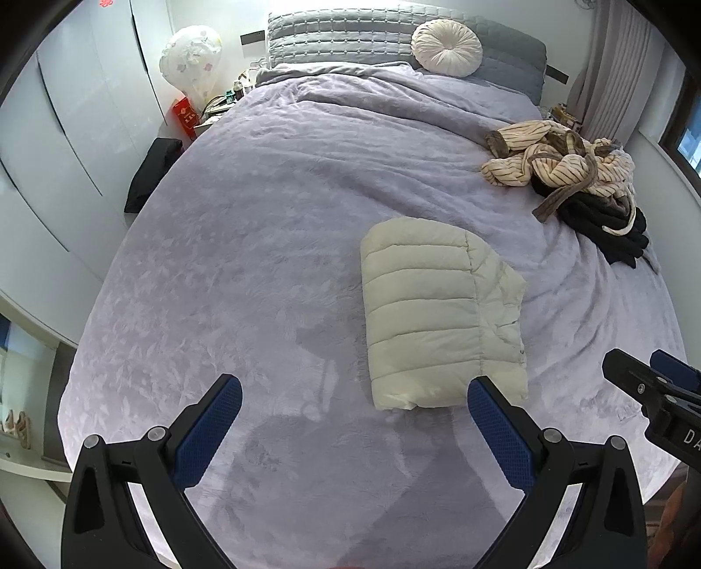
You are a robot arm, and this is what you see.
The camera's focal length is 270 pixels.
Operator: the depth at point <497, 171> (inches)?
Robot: 22.6 inches
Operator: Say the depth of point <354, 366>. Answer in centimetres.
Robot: 39.4 centimetres
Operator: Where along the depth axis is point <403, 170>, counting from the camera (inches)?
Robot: 24.5 inches
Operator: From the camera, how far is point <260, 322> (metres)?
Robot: 0.428 metres
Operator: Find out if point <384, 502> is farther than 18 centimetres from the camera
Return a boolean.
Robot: true
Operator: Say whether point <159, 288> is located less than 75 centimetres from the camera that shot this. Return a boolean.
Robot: true
